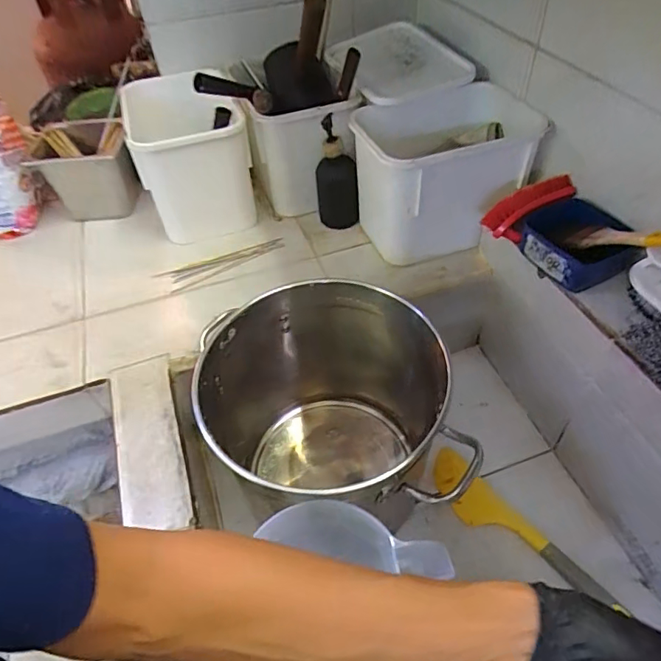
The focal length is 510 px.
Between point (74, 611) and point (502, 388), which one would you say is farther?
point (502, 388)

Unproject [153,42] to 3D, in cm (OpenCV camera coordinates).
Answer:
(-38.8, -63.0, 111.7)

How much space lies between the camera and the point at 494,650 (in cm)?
32.0

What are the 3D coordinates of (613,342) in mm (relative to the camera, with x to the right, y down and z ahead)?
(358, 15, 647)

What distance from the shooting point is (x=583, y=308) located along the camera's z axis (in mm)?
691

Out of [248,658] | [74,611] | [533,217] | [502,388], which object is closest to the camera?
[74,611]

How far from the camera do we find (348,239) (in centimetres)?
94.6

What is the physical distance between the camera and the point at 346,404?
0.944 m

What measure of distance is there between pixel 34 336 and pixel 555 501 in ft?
2.907

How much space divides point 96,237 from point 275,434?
54.3cm

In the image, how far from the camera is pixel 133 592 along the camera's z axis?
0.972 feet

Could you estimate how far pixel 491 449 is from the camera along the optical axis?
2.900 feet

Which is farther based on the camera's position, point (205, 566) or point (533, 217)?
point (533, 217)

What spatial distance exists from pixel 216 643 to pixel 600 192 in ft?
2.464

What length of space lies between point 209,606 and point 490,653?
0.579 feet

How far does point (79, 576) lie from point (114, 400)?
0.498 meters

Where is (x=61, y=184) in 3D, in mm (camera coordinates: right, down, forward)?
(-543, -294, 1033)

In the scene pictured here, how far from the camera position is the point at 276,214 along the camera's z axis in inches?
40.12

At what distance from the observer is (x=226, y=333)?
68.7cm

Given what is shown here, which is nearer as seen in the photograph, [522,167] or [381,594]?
[381,594]

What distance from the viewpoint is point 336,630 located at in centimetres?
31.2

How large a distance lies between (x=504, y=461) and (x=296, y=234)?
54.9 cm

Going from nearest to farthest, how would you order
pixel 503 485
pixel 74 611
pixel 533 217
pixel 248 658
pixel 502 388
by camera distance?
1. pixel 74 611
2. pixel 248 658
3. pixel 533 217
4. pixel 503 485
5. pixel 502 388
